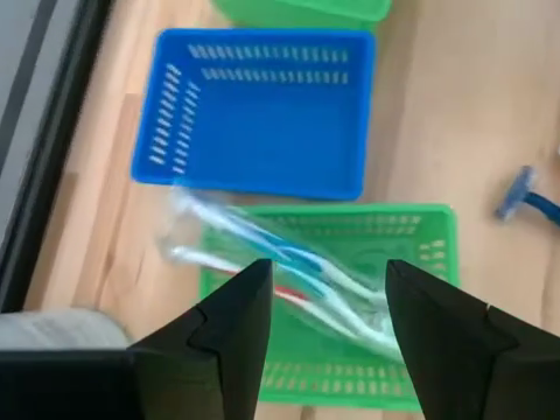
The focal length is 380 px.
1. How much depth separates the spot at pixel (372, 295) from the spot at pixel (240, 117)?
7.2 centimeters.
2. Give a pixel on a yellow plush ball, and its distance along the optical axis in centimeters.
I don't see any yellow plush ball in this image.
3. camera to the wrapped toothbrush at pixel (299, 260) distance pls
23.2 centimeters.
